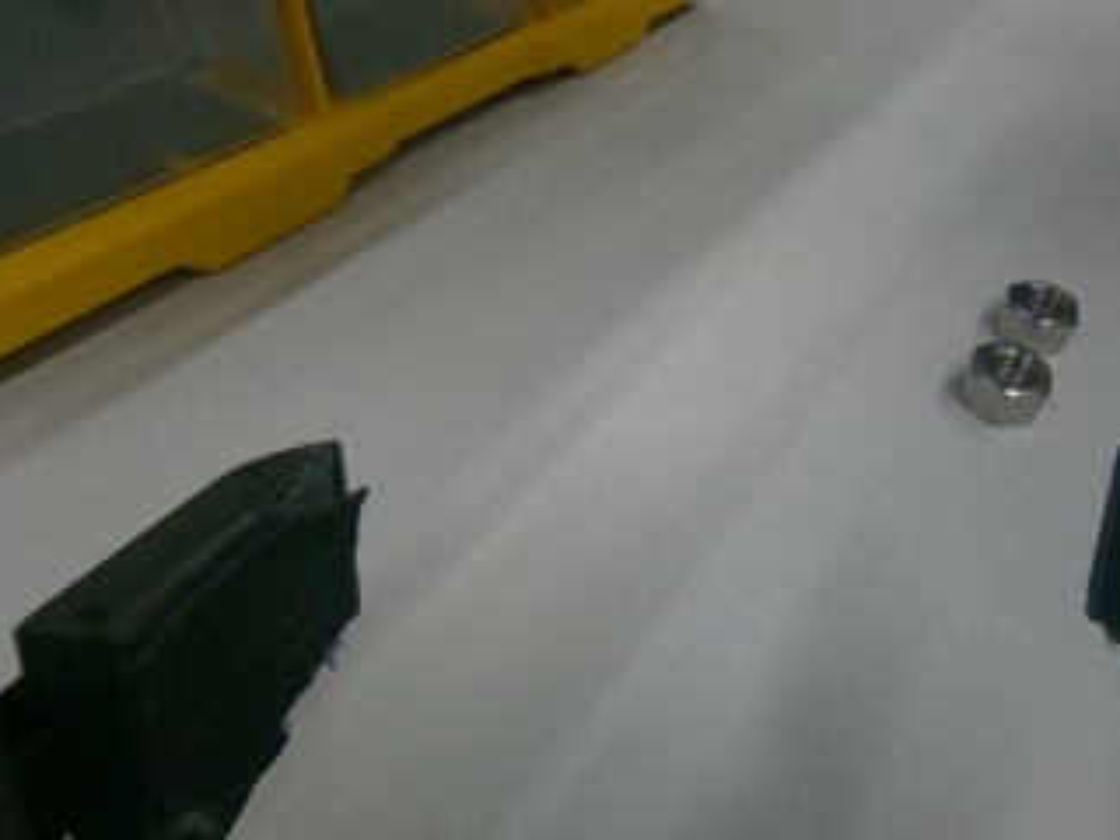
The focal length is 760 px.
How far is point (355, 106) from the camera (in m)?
0.264
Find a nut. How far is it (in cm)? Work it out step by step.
Pixel: (1006, 376)
Edge pixels: (970, 367), (1042, 403)
Apparent span = sqrt((1042 - 970)**2 + (403 - 367)**2) = 80 px
Real span ~ 2.1 cm
Distance from the camera = focal length * real span / apparent span = 760 * 2.1 / 80 = 19.9 cm
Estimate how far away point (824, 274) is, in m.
0.254
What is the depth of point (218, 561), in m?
0.068
